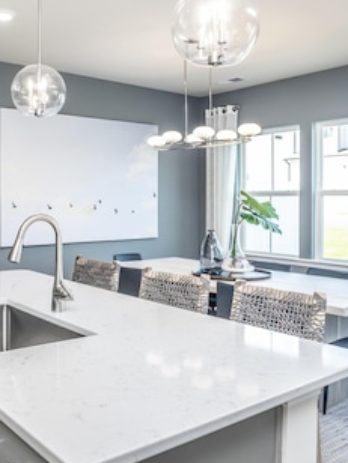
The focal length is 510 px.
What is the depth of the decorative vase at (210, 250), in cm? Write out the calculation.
Edges: (209, 229), (212, 269)
Real size: about 31.9 cm
Apparent size = sqrt((212 - 209)^2 + (269 - 229)^2) = 40 px
Distance = focal length * real size / apparent size = 510 * 31.9 / 40 = 406.7 cm
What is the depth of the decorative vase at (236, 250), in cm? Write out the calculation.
Edges: (233, 223), (247, 272)
Real size: about 38.8 cm
Apparent size = sqrt((247 - 233)^2 + (272 - 223)^2) = 51 px
Distance = focal length * real size / apparent size = 510 * 38.8 / 51 = 388.0 cm
